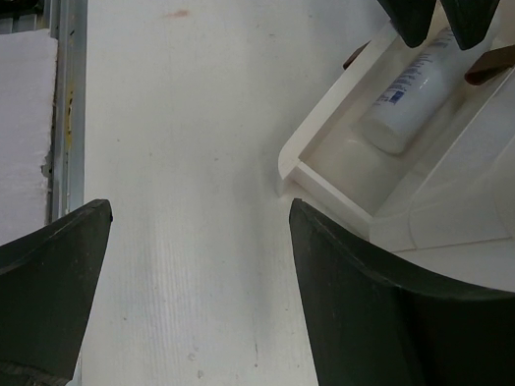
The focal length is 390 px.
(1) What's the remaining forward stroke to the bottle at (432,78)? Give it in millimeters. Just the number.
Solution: 178
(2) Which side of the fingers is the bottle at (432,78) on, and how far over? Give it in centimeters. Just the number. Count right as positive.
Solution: 18.6
